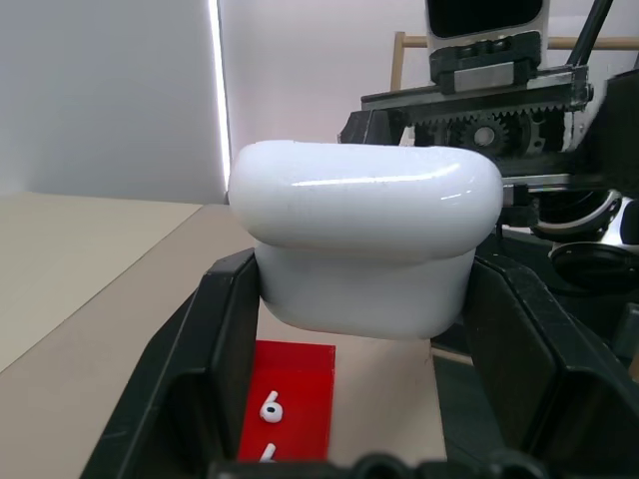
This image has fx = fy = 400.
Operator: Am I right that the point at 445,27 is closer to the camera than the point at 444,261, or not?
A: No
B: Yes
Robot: A
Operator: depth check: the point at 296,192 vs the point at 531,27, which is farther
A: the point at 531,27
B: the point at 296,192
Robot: A
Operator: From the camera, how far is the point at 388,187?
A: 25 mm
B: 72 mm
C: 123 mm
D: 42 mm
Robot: B
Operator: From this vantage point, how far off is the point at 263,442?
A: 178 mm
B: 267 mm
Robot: B
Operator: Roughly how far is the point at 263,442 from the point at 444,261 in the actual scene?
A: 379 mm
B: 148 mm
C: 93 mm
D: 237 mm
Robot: D
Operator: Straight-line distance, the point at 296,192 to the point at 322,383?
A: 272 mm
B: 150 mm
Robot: A
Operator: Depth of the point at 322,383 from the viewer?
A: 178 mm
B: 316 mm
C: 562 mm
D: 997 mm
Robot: B
